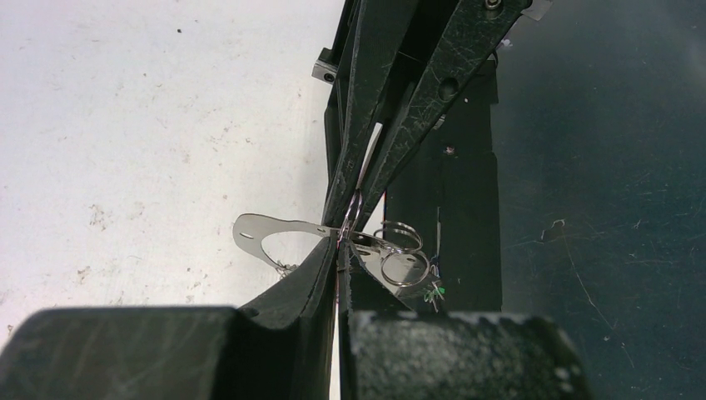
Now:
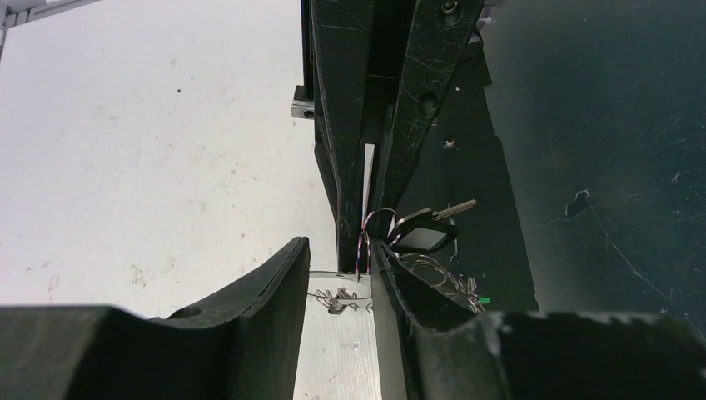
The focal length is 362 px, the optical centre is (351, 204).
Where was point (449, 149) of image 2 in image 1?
[448, 155]
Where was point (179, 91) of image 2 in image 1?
[179, 31]
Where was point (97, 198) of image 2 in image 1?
[62, 124]
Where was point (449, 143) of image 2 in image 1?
[449, 150]
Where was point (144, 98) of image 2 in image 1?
[137, 29]
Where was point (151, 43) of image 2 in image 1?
out of view
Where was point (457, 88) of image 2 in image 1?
[466, 100]
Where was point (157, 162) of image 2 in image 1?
[141, 100]
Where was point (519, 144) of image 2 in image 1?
[512, 165]
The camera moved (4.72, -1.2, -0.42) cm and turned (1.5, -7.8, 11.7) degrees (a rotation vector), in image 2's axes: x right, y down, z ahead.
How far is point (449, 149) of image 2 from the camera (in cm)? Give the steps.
In image 1: (448, 155)
Lens distortion: small
Without the rotation = (448, 155) rotated by (-1.5, 7.8, -11.7) degrees = (491, 138)
Disparity in x = 491 - 449 = 42 px
Pixels from centre = 491 - 351 = 140 px
Depth = (focal length * move right - pixels from centre * move ahead) / disparity = (362 * 4.72 - 140 * (-0.42)) / 42 = (1708.64 - (-58.8)) / 42 = 1767.44 / 42 = 42.1 cm
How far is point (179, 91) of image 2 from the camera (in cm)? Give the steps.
In image 1: (179, 31)
Lens distortion: small
Without the rotation = (179, 31) rotated by (-1.5, 7.8, -11.7) degrees = (209, 83)
Disparity in x = 209 - 179 = 30 px
Pixels from centre = 209 - 351 = -142 px
Depth = (focal length * move right - pixels from centre * move ahead) / disparity = (362 * 4.72 - (-142) * (-0.42)) / 30 = (1708.64 - 59.64) / 30 = 1649 / 30 = 55.0 cm
